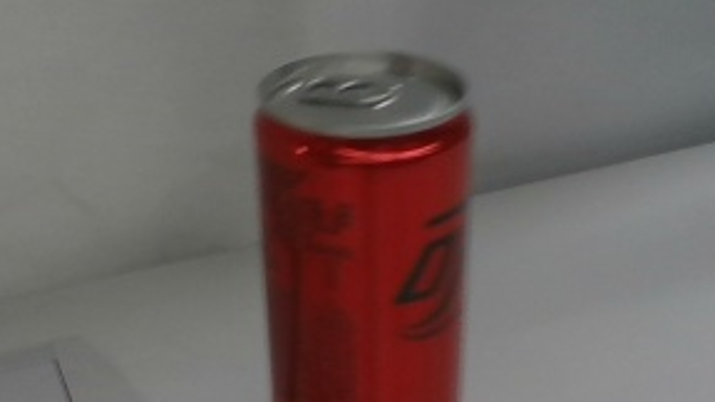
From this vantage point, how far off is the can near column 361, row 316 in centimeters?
29.2 centimetres
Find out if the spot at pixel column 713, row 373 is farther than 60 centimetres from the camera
no
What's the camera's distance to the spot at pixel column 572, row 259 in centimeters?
50.2 centimetres
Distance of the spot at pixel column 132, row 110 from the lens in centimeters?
47.0 centimetres
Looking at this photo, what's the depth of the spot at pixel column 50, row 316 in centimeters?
46.6 centimetres
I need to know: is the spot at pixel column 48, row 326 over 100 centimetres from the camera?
no
